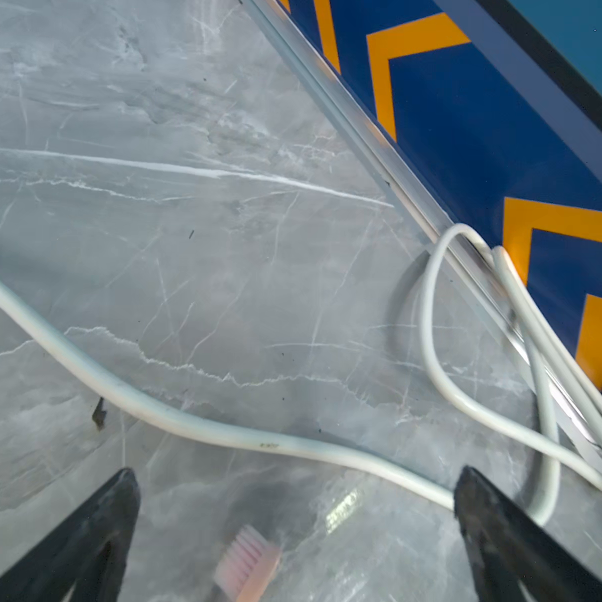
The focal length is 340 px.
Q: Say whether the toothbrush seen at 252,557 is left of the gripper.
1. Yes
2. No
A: 1. Yes
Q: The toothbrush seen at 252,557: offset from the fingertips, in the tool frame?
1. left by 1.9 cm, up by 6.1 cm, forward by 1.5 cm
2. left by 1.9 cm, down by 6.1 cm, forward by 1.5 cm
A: 2. left by 1.9 cm, down by 6.1 cm, forward by 1.5 cm
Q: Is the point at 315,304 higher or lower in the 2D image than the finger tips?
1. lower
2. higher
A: 2. higher
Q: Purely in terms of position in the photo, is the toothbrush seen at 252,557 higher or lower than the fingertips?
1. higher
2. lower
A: 2. lower
